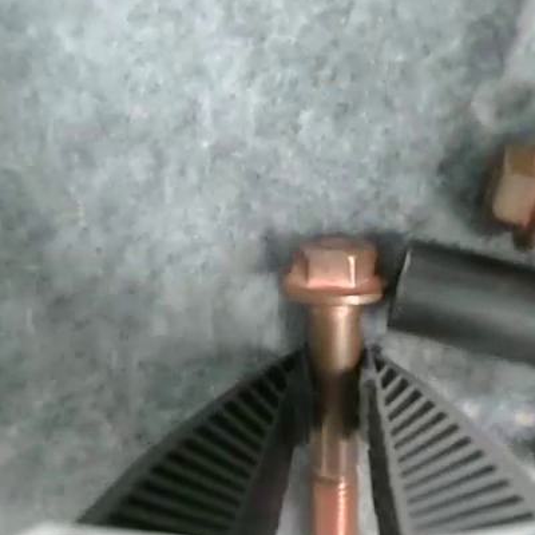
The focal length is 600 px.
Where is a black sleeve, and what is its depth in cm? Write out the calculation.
Location: (492, 308)
Edges: (482, 353), (505, 261)
Size in the image = √((505 − 482)² + (353 − 261)²) = 95 px
Actual size ≈ 1.7 cm
Distance = focal length × actual size / size in the image = 600 × 1.7 / 95 = 10.7 cm
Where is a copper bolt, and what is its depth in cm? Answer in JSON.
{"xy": [331, 420], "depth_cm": 11.1}
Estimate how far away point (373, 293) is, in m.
0.105
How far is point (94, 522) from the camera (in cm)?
8.2
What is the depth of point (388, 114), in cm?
11.1
